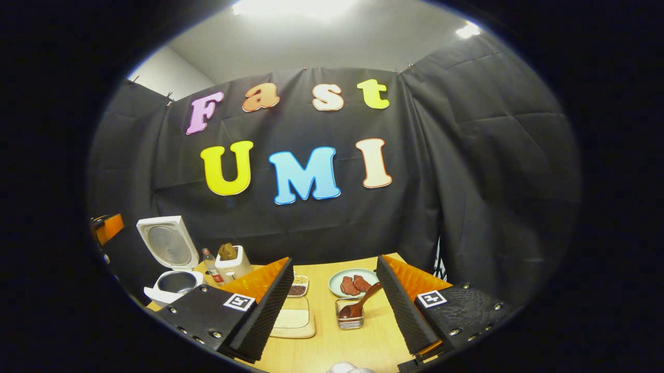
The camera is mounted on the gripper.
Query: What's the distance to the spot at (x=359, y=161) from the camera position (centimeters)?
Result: 88.8cm
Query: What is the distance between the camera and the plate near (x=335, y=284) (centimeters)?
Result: 55.6cm
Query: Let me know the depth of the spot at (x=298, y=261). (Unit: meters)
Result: 0.828m
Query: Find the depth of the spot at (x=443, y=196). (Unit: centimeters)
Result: 77.8cm
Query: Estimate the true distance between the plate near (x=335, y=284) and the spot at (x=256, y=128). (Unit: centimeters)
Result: 91.9cm
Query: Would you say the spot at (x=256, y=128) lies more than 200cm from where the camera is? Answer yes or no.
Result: No
